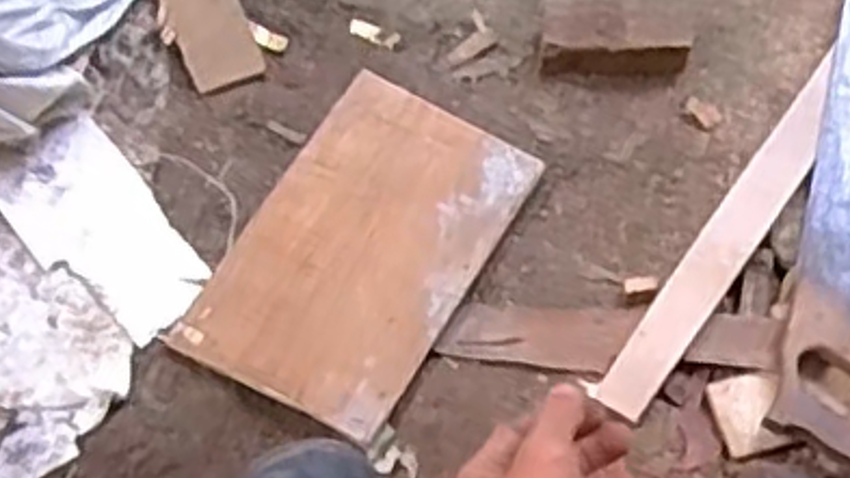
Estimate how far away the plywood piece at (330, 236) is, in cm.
91.9
